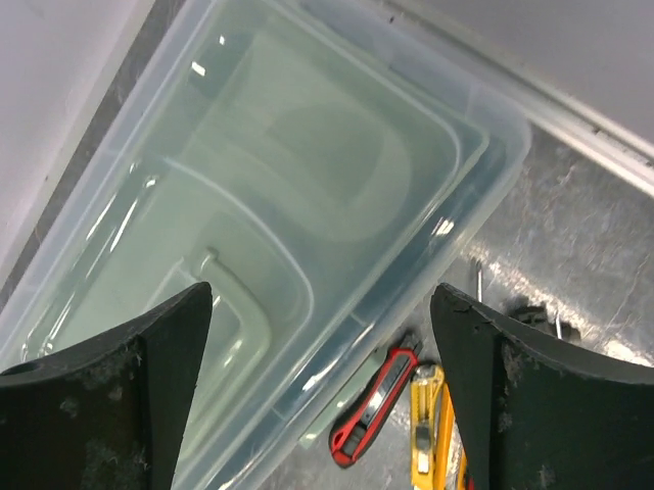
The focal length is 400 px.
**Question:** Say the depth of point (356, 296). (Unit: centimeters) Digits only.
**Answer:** 41.0

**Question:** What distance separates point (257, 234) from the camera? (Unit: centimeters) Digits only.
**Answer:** 43.5

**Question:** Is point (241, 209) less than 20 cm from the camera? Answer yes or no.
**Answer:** No.

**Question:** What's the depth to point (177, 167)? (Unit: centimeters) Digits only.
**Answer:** 45.6

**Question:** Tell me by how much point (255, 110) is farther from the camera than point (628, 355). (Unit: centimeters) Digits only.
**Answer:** 7.8

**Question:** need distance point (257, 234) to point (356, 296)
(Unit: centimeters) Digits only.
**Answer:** 12.6

